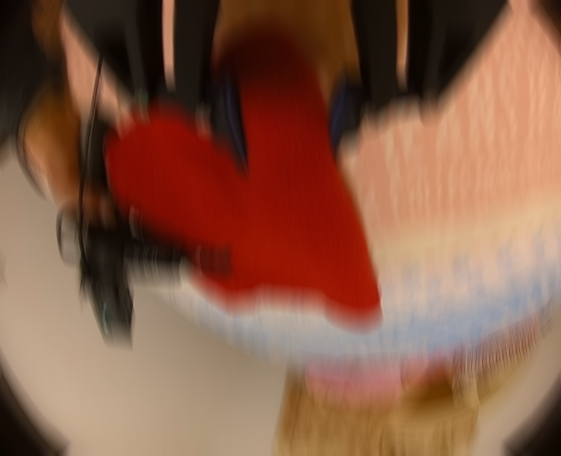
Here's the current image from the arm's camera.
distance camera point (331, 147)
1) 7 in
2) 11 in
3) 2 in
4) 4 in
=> 4
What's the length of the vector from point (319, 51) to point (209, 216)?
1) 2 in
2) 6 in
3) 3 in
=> 2
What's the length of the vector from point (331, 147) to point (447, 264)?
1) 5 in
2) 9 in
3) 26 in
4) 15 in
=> 2
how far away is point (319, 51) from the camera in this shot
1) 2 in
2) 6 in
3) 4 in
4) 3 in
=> 3
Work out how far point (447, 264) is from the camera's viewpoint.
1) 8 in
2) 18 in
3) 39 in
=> 1
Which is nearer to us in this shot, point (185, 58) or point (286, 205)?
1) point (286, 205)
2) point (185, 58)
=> 2
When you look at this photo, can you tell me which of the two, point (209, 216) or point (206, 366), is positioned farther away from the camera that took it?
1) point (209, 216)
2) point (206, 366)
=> 2
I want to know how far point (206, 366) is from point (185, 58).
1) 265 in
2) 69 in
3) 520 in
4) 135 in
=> 2
